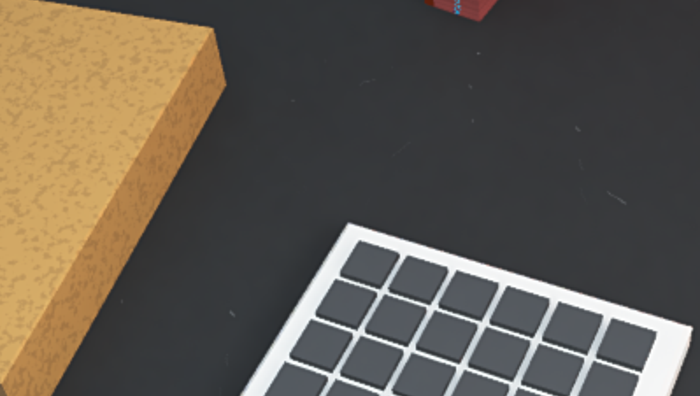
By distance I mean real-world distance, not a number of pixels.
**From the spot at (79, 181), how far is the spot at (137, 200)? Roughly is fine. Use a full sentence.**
Measured in 3D, the distance from the spot at (79, 181) to the spot at (137, 200) is 24 millimetres.

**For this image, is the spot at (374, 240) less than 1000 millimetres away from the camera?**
yes

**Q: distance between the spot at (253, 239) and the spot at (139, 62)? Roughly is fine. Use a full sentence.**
Taking depth into account, the spot at (253, 239) and the spot at (139, 62) are 86 millimetres apart.

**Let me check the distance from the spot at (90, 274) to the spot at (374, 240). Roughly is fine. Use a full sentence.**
Measured in 3D, the distance from the spot at (90, 274) to the spot at (374, 240) is 101 millimetres.

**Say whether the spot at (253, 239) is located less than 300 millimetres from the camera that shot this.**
no

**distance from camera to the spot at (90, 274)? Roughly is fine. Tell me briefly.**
The spot at (90, 274) is at a depth of 485 millimetres.

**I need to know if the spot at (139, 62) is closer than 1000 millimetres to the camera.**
yes

